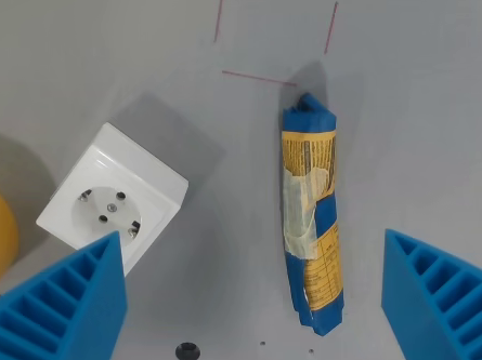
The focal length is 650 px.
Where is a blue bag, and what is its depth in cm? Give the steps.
Location: (311, 214)
Edges: (306, 92), (316, 332)
Size in pixels = √((316 - 306)² + (332 - 92)²) = 240 px
True size ≈ 15.5 cm
Depth = focal length · true size / size in pixels = 650 · 15.5 / 240 = 42.0 cm
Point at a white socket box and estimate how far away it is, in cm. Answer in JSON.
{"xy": [114, 200], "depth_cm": 39.0}
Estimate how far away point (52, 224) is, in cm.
38.2
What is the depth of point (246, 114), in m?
0.403
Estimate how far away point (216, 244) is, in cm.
44.1
